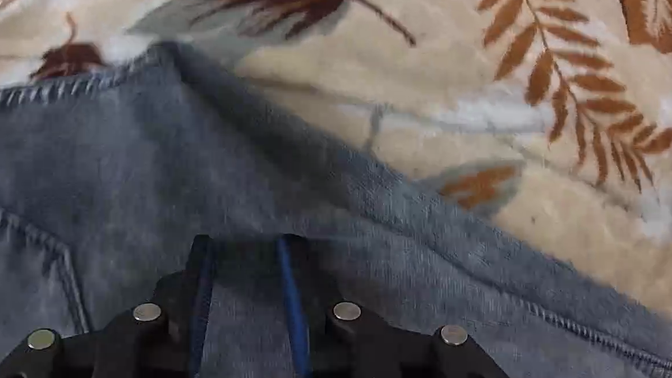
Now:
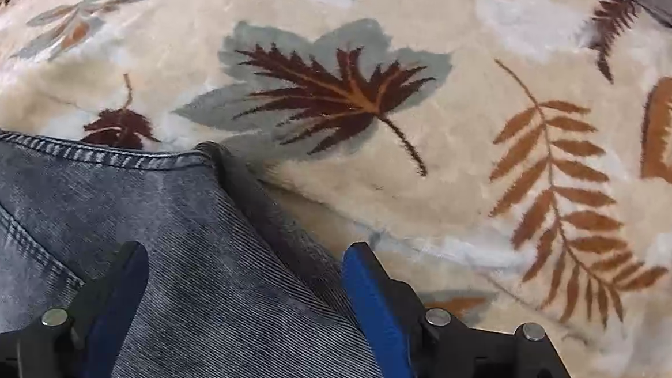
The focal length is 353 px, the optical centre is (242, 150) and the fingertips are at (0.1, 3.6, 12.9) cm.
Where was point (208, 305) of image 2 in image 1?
[201, 232]
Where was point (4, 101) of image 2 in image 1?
out of view
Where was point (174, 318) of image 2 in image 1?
[164, 257]
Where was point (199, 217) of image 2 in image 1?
[169, 126]
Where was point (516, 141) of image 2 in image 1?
[500, 8]
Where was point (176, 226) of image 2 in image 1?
[144, 144]
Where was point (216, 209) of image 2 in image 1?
[186, 111]
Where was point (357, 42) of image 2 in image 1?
out of view
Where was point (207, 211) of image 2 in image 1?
[176, 115]
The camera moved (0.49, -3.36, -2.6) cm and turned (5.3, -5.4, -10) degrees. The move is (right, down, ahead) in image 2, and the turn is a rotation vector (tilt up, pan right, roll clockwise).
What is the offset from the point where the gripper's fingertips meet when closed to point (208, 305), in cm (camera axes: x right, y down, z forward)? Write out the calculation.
Match in image 1: (201, 232)
Lens distortion: too large to triangulate
Estimated depth ≈ 14.7 cm
Right of the camera ≈ -1.5 cm
Down from the camera ≈ 7.0 cm
Offset = (right, down, depth) - fingertips = (-1.5, 7.0, 14.7) - (0.1, 3.6, 12.9) = (-1.6, 3.4, 1.8) cm
Is that point where the fingertips would close? no
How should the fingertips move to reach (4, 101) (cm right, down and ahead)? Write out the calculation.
Match in image 1: out of view, so can't triangulate
Estimated depth ≈ 26.1 cm
Right of the camera ≈ -21.2 cm
Down from the camera ≈ -4.3 cm
Offset = (right, down, depth) - fingertips = (-21.2, -4.3, 26.1) - (0.1, 3.6, 12.9) = (-21.3, -7.9, 13.2) cm
Is that point where the fingertips would close? no
